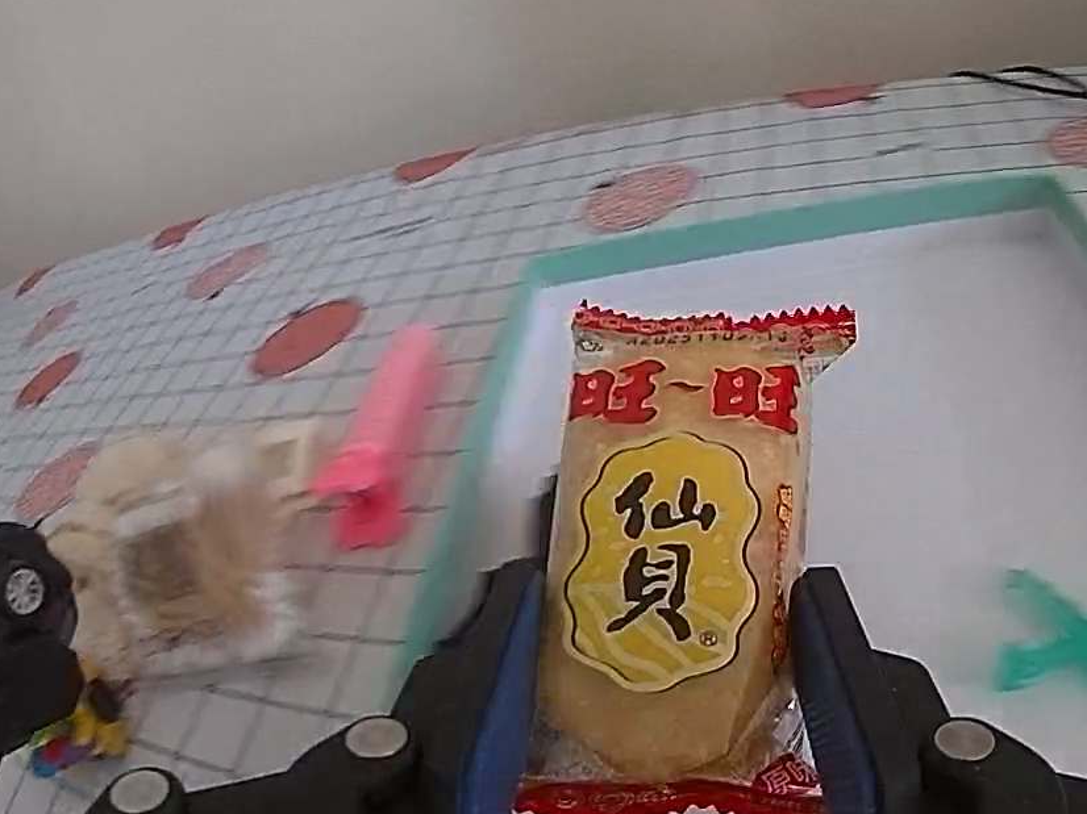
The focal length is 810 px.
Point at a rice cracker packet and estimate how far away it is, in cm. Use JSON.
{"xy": [678, 541], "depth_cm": 11.6}
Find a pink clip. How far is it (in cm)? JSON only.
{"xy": [384, 429], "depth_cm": 28.4}
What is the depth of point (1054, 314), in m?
0.269
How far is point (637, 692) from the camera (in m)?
0.106
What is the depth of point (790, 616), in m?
0.112
